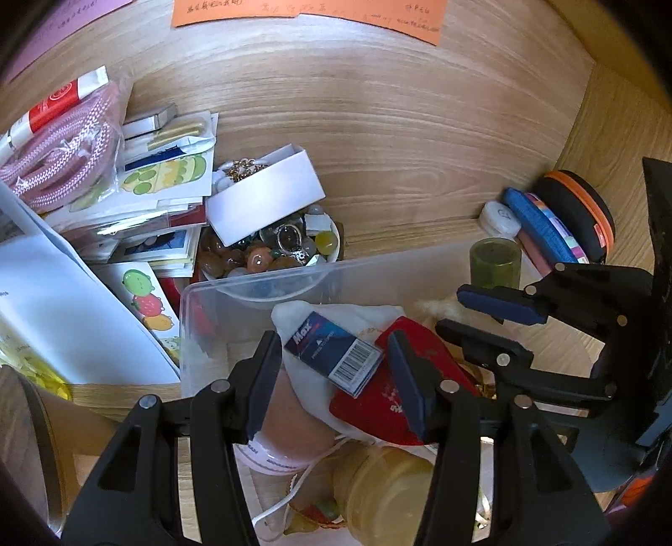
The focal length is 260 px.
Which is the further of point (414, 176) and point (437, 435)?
point (414, 176)

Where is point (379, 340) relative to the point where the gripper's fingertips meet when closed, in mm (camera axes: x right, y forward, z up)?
(23, 4, -2)

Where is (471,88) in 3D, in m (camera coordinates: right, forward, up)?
(0.136, 0.184, 0.184)

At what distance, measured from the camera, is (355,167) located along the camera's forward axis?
22.7 centimetres

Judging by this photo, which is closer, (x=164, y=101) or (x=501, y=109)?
(x=164, y=101)

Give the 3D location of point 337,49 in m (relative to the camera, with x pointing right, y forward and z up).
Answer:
(0.001, 0.138, 0.164)

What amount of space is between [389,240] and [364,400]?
0.675 ft

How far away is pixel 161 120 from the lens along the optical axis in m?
0.104

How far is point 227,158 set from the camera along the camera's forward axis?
17.9cm

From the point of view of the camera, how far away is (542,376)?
8.0 centimetres

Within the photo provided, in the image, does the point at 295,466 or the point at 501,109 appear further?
the point at 501,109

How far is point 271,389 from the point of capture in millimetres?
95

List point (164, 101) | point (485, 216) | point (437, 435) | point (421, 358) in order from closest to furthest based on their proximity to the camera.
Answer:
point (437, 435), point (421, 358), point (164, 101), point (485, 216)

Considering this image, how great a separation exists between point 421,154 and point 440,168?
0.120 ft

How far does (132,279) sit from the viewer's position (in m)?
0.098

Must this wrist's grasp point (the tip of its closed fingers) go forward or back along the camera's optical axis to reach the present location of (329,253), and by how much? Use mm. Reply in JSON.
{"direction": "forward", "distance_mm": 57}

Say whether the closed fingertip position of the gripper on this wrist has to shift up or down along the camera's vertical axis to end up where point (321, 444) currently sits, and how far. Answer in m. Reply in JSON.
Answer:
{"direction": "down", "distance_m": 0.052}

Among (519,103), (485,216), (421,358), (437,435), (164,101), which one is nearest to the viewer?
(437,435)

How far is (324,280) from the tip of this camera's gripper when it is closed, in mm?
41

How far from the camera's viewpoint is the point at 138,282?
0.329ft

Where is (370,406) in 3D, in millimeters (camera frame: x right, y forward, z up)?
(16, 110, -64)

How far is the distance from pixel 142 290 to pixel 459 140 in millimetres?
307

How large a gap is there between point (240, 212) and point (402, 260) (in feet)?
0.347

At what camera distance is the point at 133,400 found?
5.44 inches

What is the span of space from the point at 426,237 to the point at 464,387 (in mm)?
250

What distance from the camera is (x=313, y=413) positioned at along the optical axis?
0.120 metres

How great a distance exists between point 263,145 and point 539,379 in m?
0.233
